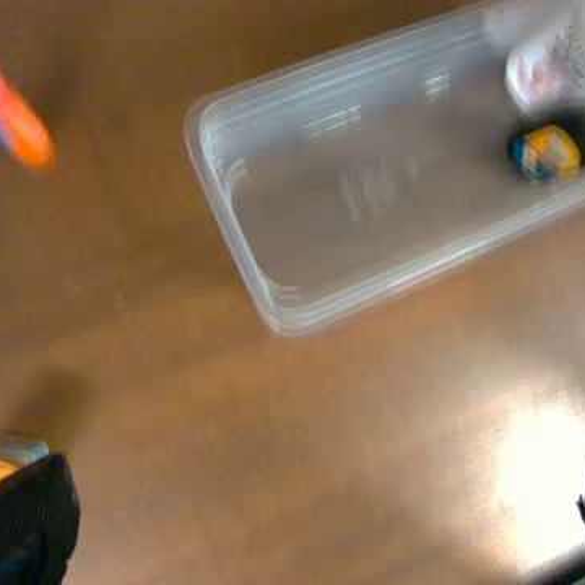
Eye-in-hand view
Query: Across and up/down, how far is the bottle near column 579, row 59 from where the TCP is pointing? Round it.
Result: 16 centimeters right and 6 centimeters up
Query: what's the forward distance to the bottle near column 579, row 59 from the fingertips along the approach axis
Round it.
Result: 32 centimeters
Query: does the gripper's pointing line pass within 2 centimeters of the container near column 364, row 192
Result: no
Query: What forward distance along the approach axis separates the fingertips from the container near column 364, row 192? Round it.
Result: 32 centimeters
